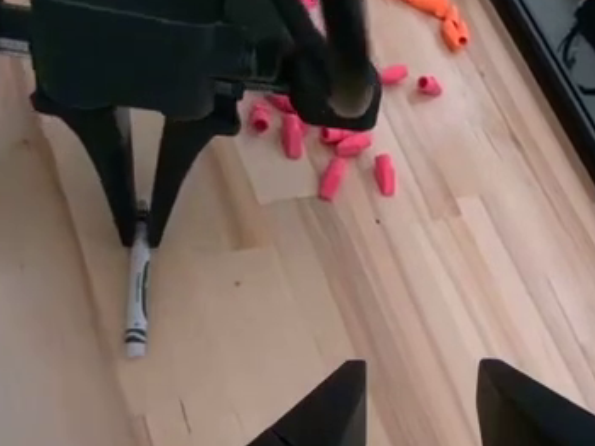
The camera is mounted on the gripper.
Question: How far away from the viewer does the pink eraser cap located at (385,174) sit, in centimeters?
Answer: 34.9

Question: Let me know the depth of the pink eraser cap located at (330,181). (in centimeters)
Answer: 32.8

